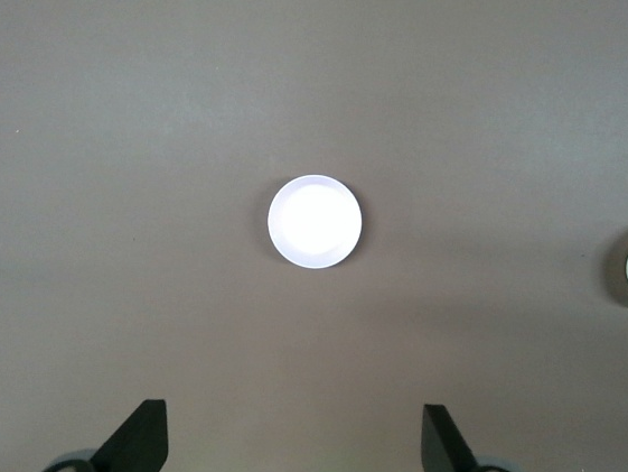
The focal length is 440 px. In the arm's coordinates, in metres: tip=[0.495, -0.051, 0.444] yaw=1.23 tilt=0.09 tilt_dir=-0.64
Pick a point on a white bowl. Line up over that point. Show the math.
White bowl: at (315, 214)
Where the gripper would land: (323, 254)
Gap right in the image ≈ -0.011 m
Gap up in the image ≈ 0.053 m
Image right, in the arm's axes = (cos(yaw), sin(yaw)) = (cos(1.23), sin(1.23)) = (0.334, 0.942)
Image up, in the arm's axes = (-sin(yaw), cos(yaw)) = (-0.942, 0.334)
Move = gap right × image right + gap up × image up = -0.011 × (0.334, 0.942) + 0.053 × (-0.942, 0.334) = (-0.054, 0.007) m
New position = tip + move = (0.495, -0.051) + (-0.054, 0.007) = (0.441, -0.044) m
Length of the move = √((-0.054)² + 0.007²) = 0.054 m
Lined up to begin with (within 0.02 m)? 0.054 ≥ 0.02, so no
